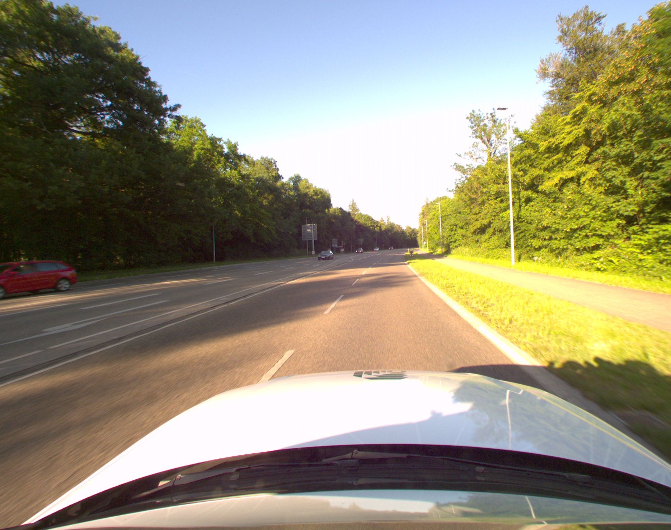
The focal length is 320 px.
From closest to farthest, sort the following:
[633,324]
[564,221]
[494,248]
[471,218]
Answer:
1. [633,324]
2. [564,221]
3. [494,248]
4. [471,218]

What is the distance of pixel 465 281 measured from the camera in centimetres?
1355

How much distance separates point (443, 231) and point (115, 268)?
140ft

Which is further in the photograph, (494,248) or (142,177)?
(494,248)

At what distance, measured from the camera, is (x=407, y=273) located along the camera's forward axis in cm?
1970

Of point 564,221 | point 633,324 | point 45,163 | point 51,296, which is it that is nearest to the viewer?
point 633,324

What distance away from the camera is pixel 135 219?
39.5m

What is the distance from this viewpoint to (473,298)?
9.49 m

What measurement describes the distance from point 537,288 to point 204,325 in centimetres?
1050

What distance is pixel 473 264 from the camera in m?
24.4

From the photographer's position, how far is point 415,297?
398 inches

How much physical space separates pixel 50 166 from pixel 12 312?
34.2 feet

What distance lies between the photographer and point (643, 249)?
1142 cm

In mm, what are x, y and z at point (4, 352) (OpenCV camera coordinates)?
(-5239, 1362, 6015)

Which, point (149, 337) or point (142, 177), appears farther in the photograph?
point (142, 177)

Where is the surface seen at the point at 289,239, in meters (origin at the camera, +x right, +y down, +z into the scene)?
(-8.08, -4.78, 61.14)

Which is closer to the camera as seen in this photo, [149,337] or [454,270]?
[149,337]

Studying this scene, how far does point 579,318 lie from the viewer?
6.47 m

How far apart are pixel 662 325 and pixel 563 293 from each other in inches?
155

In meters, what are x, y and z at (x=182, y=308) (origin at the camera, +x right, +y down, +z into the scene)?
(-4.17, 1.17, 9.71)

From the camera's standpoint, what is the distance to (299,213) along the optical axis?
2961 inches

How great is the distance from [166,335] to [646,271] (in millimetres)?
14223

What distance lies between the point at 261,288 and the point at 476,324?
31.6 feet
